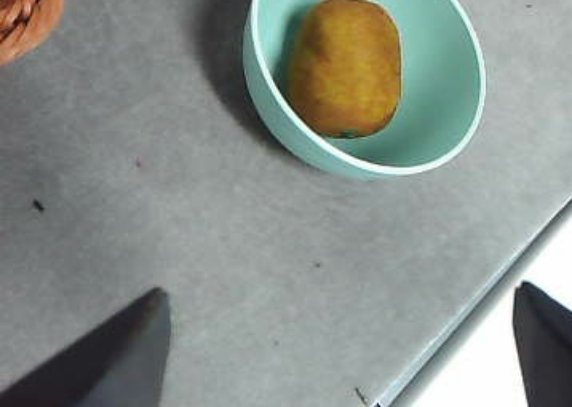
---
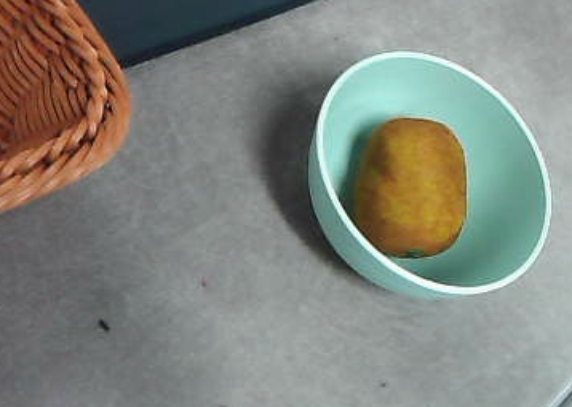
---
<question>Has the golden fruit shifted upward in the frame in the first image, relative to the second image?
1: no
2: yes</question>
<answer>2</answer>
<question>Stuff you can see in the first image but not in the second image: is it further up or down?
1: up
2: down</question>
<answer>2</answer>
